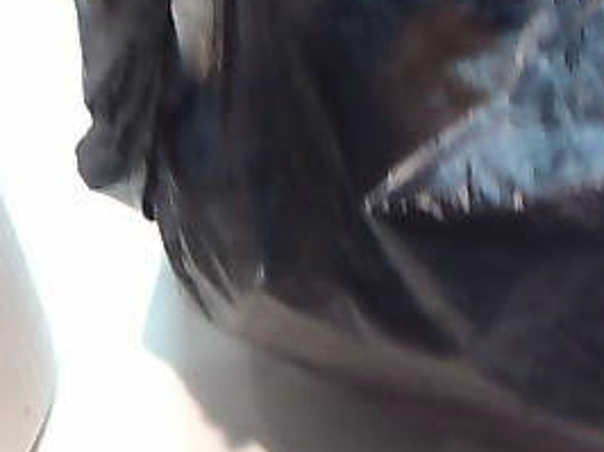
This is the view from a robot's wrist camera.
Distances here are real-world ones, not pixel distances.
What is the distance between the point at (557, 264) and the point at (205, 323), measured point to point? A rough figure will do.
25cm
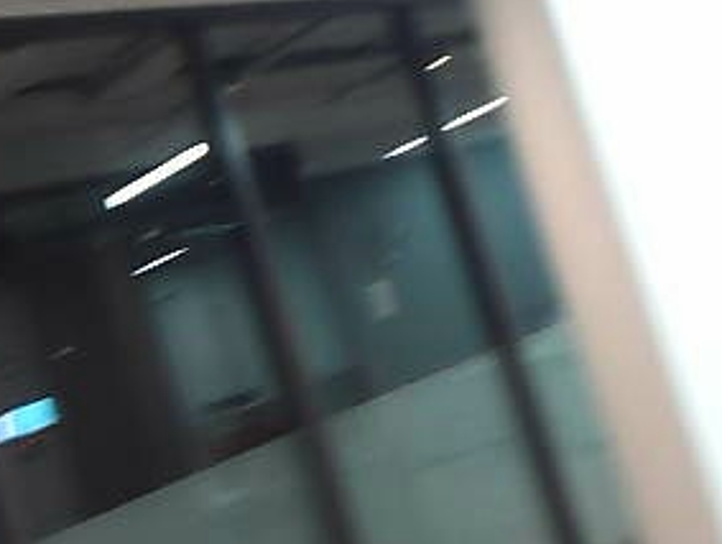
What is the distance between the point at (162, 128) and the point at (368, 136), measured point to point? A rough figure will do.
86cm
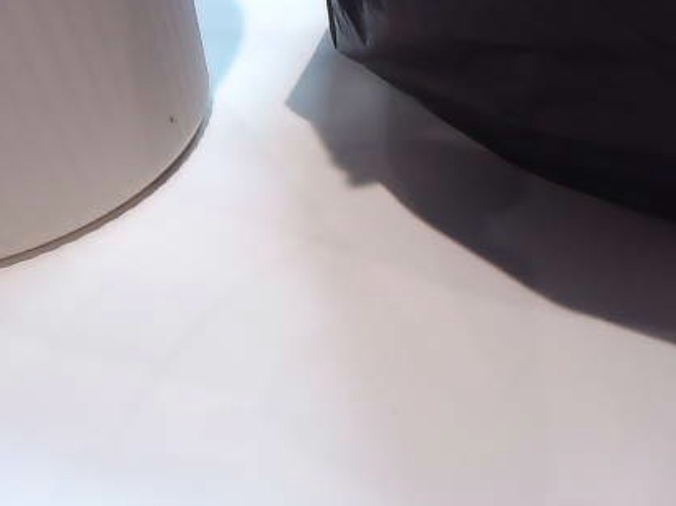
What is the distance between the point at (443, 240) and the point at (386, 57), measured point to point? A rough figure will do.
7cm
